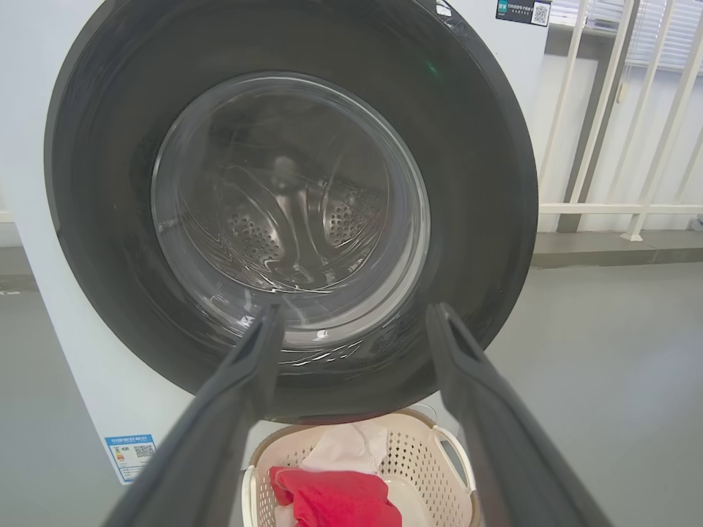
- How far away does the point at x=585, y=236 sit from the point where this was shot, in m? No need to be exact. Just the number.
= 1.61
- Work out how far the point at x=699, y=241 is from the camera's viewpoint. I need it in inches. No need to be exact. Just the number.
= 62
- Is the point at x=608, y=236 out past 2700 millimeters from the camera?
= No
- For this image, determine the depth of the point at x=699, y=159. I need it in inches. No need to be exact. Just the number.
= 58
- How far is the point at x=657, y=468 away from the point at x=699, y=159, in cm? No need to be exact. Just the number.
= 149
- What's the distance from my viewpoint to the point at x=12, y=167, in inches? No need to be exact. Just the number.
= 14
